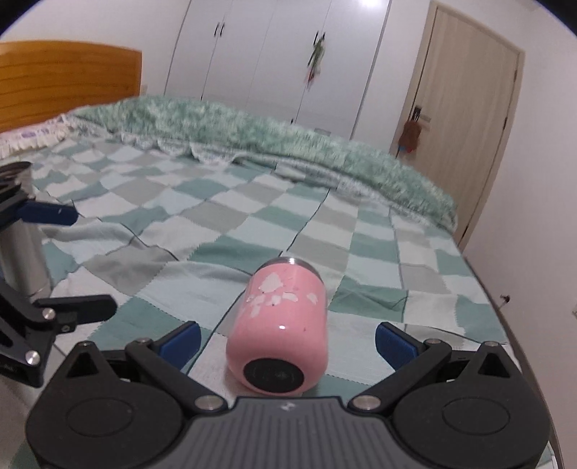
fluffy green blanket (x, y) = (289, 144)
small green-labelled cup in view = 0.
